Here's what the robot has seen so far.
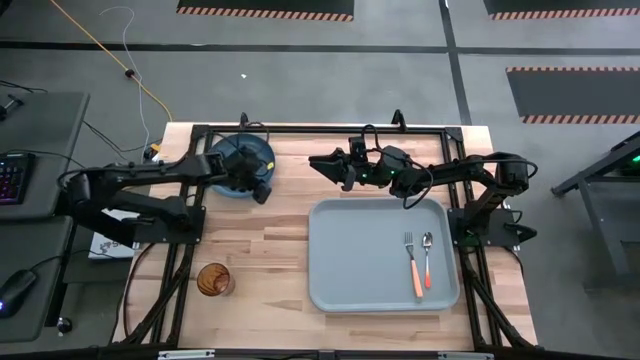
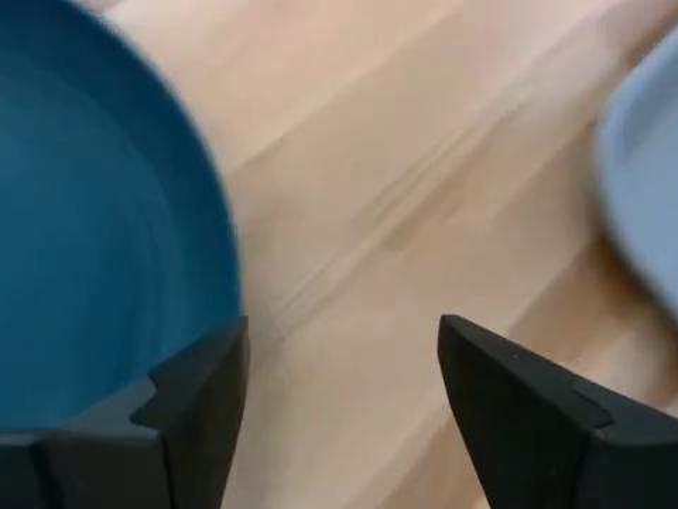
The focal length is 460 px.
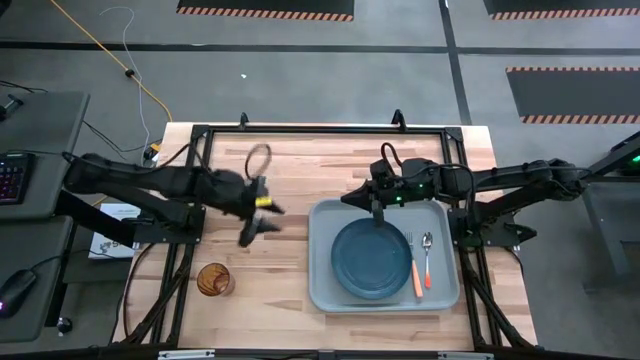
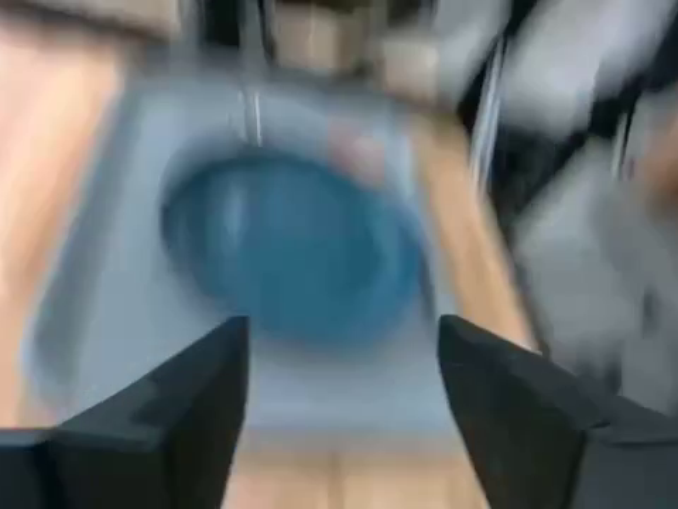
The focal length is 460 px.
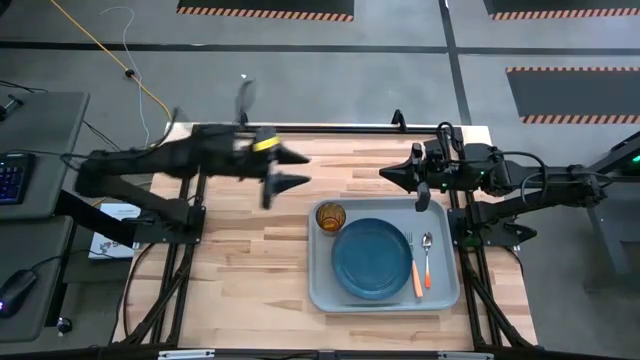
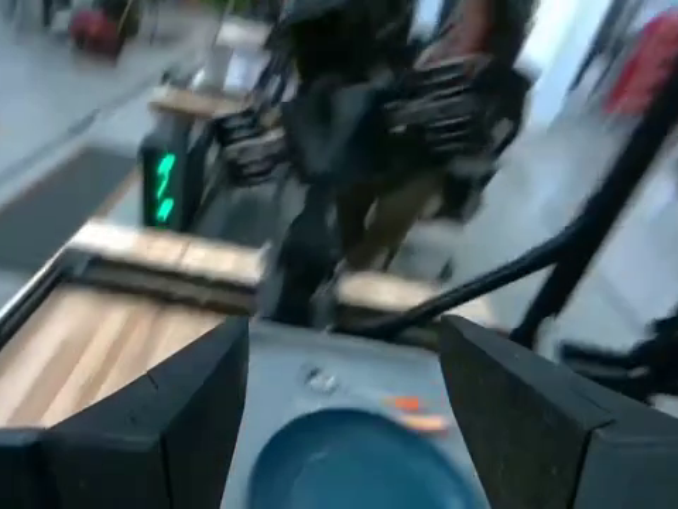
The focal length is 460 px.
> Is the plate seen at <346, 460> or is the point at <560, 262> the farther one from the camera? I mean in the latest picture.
point at <560, 262>
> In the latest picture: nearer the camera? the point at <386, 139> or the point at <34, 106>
point at <386, 139>
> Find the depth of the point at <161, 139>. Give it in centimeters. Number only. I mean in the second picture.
18.0
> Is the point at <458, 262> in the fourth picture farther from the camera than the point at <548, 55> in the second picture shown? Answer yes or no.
Yes.
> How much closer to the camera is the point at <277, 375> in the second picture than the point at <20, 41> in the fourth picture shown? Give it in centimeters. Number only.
35.4
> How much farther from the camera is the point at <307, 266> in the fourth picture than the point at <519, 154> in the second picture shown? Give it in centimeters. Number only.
21.1
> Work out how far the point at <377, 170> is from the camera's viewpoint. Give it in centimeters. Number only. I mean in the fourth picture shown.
60.4
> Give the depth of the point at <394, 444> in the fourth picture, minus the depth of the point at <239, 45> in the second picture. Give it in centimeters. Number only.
15.5
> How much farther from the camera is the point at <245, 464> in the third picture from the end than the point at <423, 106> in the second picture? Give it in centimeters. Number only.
9.3
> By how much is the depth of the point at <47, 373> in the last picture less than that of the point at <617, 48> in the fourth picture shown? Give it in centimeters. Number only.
16.4
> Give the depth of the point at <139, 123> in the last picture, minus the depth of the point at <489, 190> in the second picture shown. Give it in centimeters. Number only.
332.2
